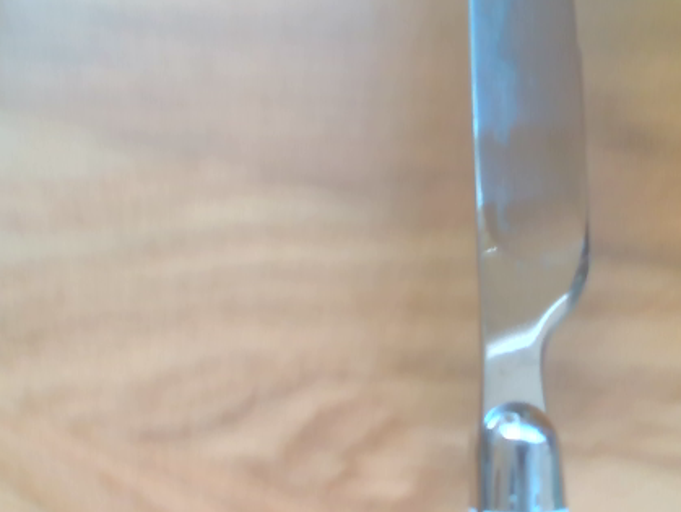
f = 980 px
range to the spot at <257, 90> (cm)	17.7
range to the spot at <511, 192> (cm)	17.0
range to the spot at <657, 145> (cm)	17.8
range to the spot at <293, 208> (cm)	17.5
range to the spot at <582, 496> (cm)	17.6
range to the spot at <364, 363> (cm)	17.5
